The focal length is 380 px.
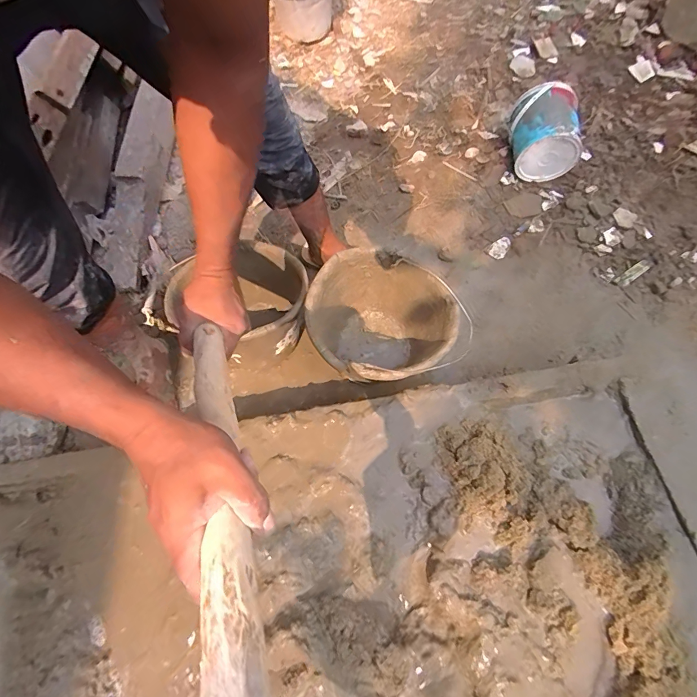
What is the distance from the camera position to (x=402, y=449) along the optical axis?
0.72 meters

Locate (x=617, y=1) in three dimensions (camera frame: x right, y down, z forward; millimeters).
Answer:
(995, -1283, 1420)

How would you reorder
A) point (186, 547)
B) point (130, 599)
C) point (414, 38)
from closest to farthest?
point (186, 547) → point (130, 599) → point (414, 38)

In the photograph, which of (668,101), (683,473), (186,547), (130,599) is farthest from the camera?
(668,101)

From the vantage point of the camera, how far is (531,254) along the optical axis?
107.4 centimetres

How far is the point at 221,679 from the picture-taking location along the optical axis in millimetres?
210

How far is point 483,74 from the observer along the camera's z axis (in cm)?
134.5

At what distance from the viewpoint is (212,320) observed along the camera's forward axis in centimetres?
47.5

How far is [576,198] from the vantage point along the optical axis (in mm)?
1112

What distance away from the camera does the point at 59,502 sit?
0.78m

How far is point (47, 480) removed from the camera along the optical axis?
2.516 feet

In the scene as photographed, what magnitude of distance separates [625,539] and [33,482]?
1151mm

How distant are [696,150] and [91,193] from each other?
5.973 ft

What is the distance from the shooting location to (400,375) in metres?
0.71

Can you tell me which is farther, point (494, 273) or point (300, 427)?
point (494, 273)

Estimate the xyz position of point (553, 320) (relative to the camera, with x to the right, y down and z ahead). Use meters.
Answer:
(0.518, -0.070, 0.970)

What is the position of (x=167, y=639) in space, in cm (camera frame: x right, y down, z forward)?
(-29.1, 46.7, 61.7)

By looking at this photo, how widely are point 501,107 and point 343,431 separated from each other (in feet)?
4.01

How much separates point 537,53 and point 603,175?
56.8 cm

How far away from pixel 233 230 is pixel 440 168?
965mm

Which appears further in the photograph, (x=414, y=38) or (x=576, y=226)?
(x=414, y=38)

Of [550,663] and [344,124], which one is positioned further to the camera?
[344,124]

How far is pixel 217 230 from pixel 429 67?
1.38 meters
